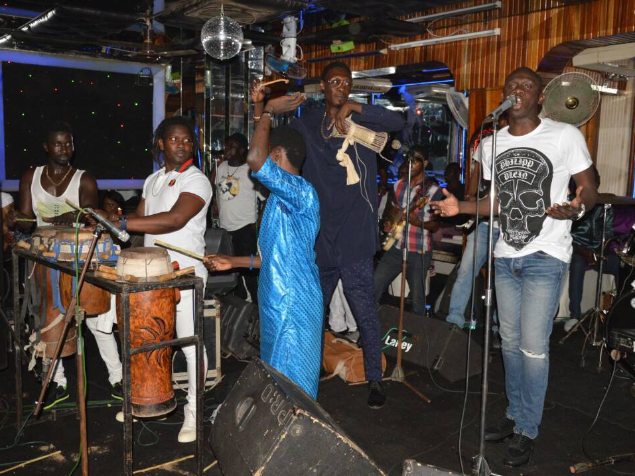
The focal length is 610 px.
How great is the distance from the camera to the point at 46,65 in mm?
6485

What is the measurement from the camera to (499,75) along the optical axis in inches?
307

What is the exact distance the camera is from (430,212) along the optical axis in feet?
21.2

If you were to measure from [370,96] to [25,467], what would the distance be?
1208cm

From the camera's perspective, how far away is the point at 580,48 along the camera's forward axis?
737 centimetres

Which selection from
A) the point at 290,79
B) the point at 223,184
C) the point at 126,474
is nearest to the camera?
the point at 126,474

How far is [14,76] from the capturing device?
20.7 ft

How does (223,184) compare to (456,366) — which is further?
(223,184)

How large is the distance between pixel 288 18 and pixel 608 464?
7.01 meters

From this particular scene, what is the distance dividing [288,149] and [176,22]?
4.58 m

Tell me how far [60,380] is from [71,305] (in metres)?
1.89

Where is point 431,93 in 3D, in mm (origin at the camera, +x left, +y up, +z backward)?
(-1936, 2459, -10325)

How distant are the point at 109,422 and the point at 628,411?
151 inches

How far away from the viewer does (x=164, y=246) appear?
3417mm

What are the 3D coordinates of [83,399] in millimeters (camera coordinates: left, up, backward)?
(1119, -772, -2912)

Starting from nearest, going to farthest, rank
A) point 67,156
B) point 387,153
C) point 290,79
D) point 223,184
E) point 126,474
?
1. point 126,474
2. point 67,156
3. point 223,184
4. point 290,79
5. point 387,153

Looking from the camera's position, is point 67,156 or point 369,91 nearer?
point 67,156

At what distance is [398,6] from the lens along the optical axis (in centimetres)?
672

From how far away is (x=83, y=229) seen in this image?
3.71 m

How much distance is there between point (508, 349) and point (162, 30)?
7.13m

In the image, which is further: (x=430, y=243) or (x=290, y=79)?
(x=290, y=79)

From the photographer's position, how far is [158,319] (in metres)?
3.20

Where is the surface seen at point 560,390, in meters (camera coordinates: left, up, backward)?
(-2.03, -1.27, -5.08)
